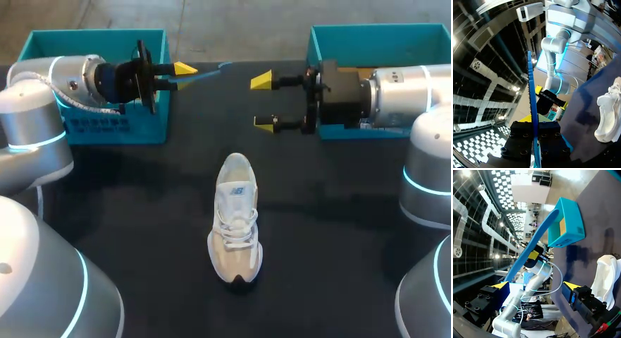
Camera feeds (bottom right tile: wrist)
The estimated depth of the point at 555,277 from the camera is 0.81 metres.
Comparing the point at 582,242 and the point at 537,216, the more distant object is the point at 537,216.
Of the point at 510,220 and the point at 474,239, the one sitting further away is the point at 510,220.
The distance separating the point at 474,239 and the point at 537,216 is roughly 6.16 metres.
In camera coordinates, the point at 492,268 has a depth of 6.33 metres.
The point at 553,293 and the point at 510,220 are 8.24 metres apart.
